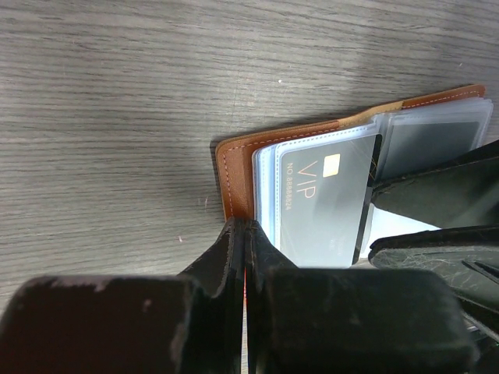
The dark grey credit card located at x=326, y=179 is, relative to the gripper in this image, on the right.
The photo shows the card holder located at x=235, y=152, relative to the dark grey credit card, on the left.
